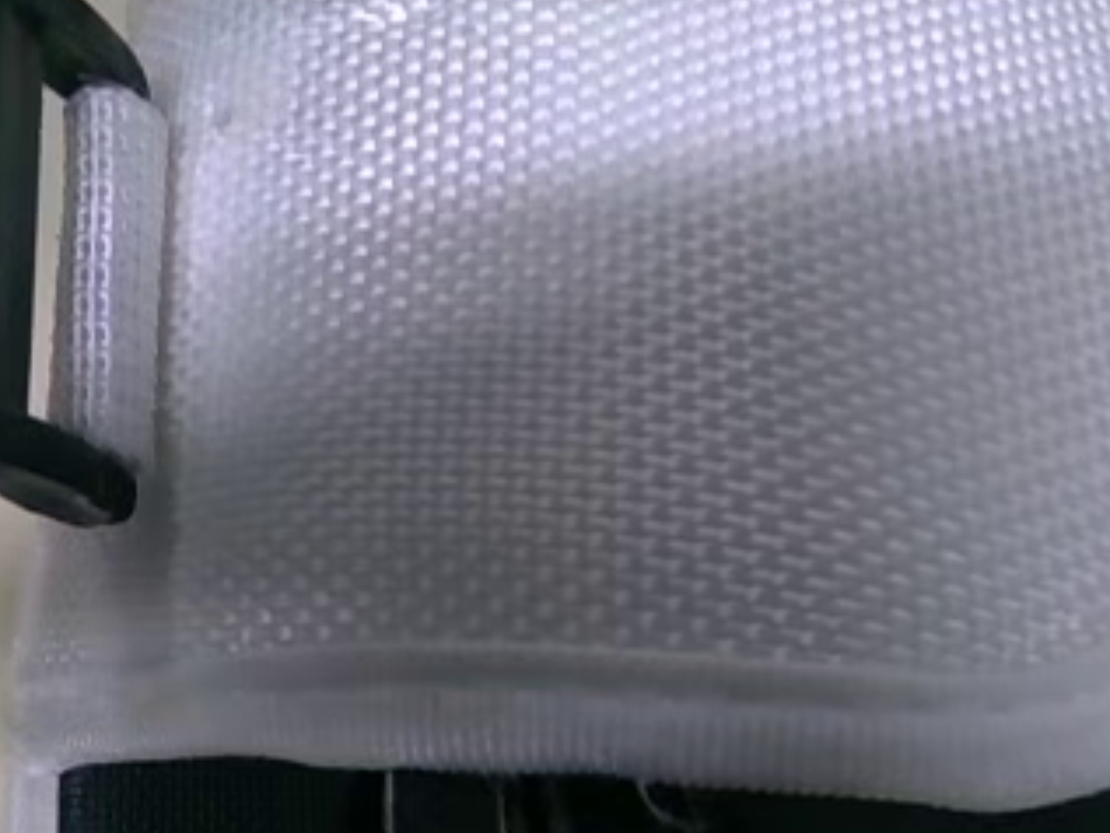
How long is the white fabric strap at pixel (117,134) at its longest point (cm)? -> 2.1 centimetres
